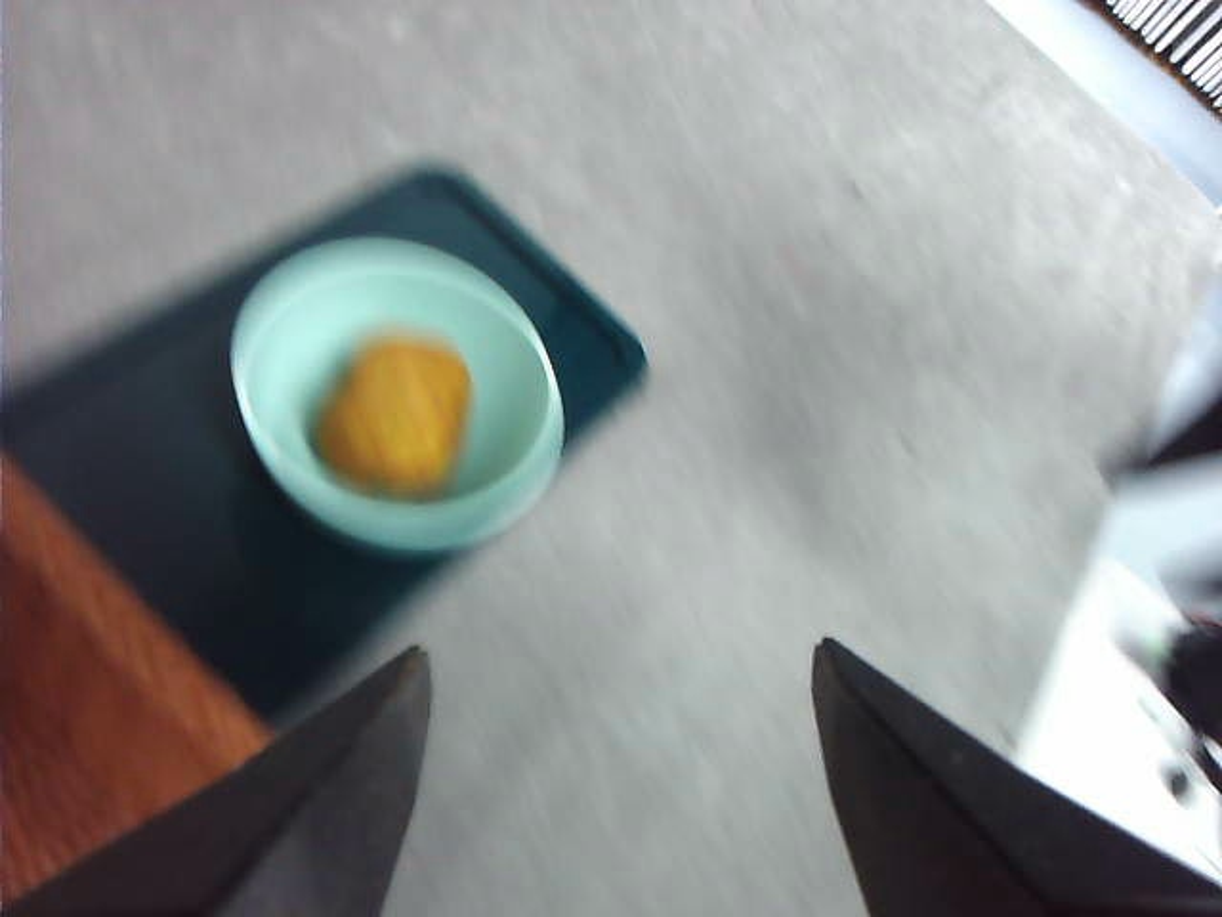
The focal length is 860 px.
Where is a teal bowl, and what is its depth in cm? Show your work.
Pixel: (289, 323)
Edge pixels: (258, 454), (537, 334)
Span in pixels = sqrt((537 - 258)^2 + (454 - 334)^2) = 304 px
Physical span ≈ 12.4 cm
Depth = focal length * physical span / span in pixels = 860 * 12.4 / 304 = 35.1 cm
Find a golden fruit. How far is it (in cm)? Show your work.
Pixel: (394, 415)
Edge pixels: (326, 398), (467, 431)
Span in pixels = sqrt((467 - 326)^2 + (431 - 398)^2) = 145 px
Physical span ≈ 5.9 cm
Depth = focal length * physical span / span in pixels = 860 * 5.9 / 145 = 35.0 cm
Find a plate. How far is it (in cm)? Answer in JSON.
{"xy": [115, 438], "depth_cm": 33.9}
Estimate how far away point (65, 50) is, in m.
0.416
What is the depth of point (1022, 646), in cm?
46.4
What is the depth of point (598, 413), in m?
0.430
